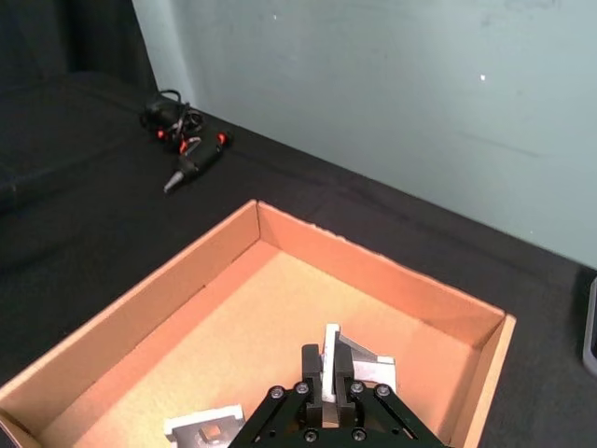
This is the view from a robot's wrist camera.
The Euclidean distance from pixel 65,67 to the angle iron at 352,366 measures 775 mm.
The angle iron at 352,366 is at a depth of 143 mm.
The distance from the camera to pixel 283,74 comes out to 764 mm.
The estimated depth of pixel 65,67 from the camera is 672 mm.
Behind pixel 320,246, at a greater camera distance, sits pixel 544,54, by 183 mm.
Pixel 139,335 is at a depth of 239 mm.
Pixel 297,343 lies at roughly 243 mm from the camera.
Taking depth into account, pixel 320,246 and pixel 297,343 are 74 mm apart.
